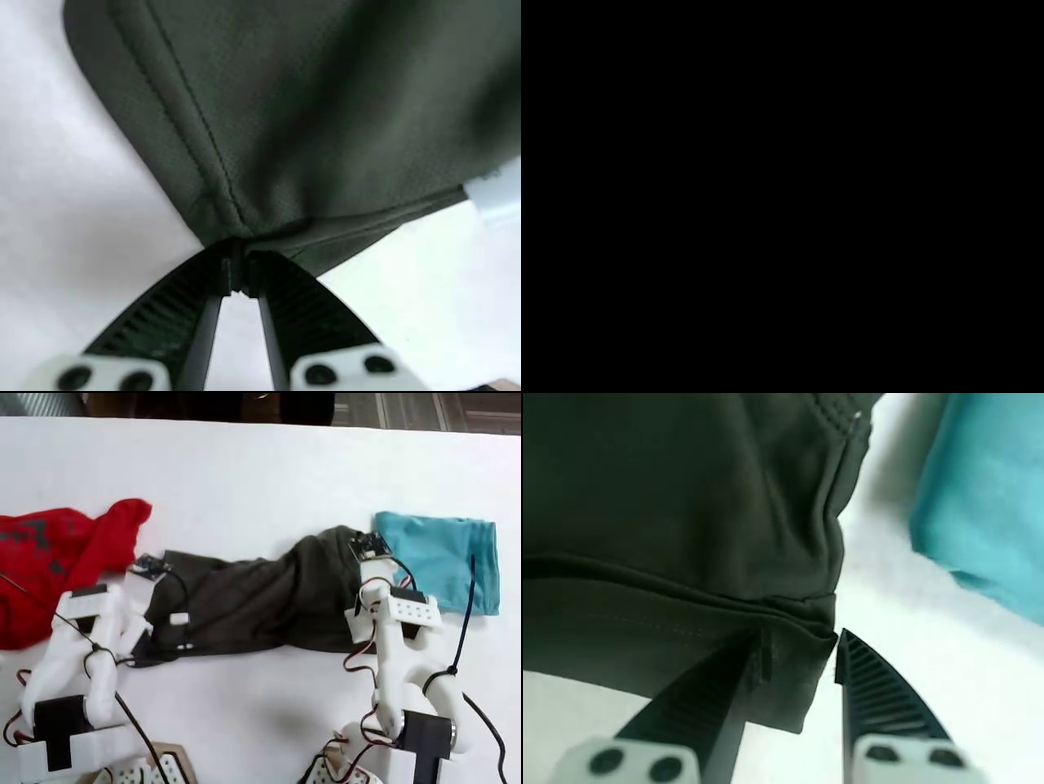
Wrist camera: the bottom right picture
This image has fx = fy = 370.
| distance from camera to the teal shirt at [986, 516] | 9.2 cm |
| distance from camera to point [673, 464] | 11.0 cm |
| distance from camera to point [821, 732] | 14.1 cm |
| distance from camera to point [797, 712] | 13.4 cm |
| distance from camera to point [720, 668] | 10.8 cm |
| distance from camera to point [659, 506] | 11.3 cm |
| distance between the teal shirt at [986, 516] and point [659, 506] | 9.2 cm |
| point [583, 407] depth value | 10.4 cm |
